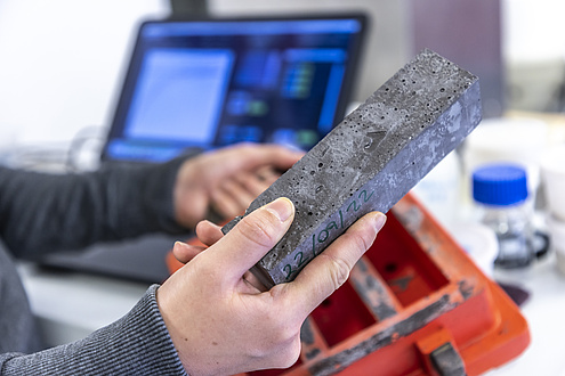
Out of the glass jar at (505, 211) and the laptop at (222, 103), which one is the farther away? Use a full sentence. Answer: Between the glass jar at (505, 211) and the laptop at (222, 103), the object deeper in the scene is the laptop.
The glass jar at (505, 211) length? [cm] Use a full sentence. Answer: Judging from the image, the glass jar at (505, 211) is about 8.7 centimetres long.
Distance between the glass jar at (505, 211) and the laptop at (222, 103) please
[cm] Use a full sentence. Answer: The laptop at (222, 103) lies at a distance from the glass jar at (505, 211) of about 32.3 centimetres.
